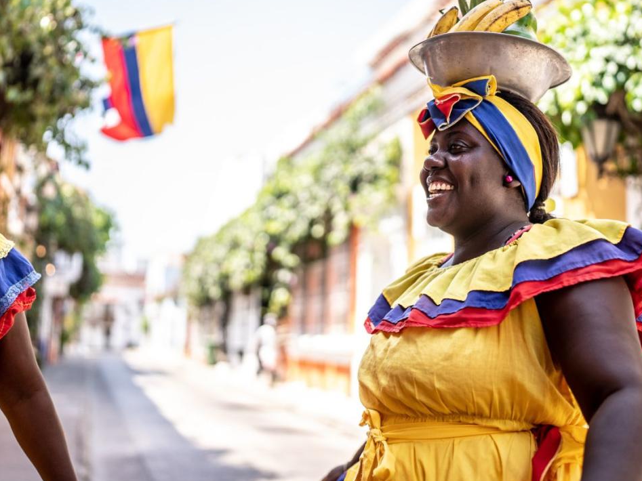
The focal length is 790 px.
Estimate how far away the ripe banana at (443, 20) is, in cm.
201.0
